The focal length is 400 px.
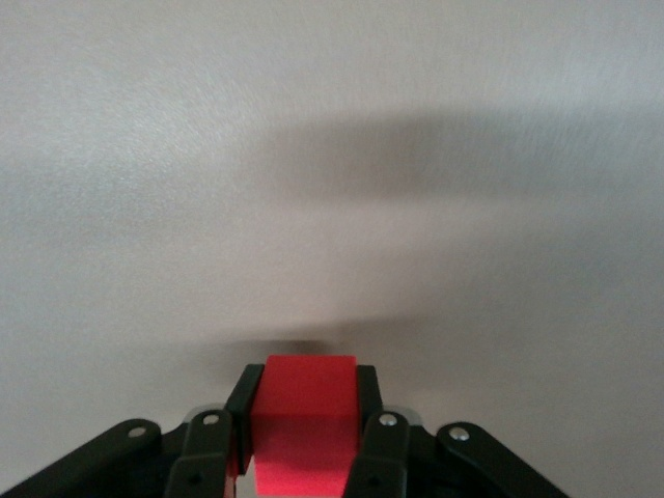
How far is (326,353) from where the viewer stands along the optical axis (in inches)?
7.17

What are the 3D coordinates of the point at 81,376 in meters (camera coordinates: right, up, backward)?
(-0.121, -0.058, -0.190)

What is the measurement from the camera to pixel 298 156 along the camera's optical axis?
0.162 metres

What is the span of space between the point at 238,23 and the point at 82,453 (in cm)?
14.8

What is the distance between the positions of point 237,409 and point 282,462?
2.5 cm

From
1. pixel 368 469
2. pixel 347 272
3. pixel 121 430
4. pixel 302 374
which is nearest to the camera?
pixel 368 469

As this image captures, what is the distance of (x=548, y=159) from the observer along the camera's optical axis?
158 mm

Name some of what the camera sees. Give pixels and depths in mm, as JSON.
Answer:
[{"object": "red cube", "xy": [303, 421], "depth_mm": 127}]

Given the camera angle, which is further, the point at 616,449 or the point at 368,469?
the point at 616,449

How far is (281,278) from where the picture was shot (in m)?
0.175

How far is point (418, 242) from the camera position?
0.169 m

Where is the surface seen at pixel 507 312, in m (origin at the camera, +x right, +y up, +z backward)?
(0.075, -0.026, -0.175)

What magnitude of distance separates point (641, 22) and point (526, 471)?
16.0 cm

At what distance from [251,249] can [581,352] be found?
0.501 ft

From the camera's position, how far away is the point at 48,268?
0.580 ft

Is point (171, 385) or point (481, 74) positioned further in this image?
point (171, 385)

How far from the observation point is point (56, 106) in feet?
0.522

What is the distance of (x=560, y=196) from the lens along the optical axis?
0.162m
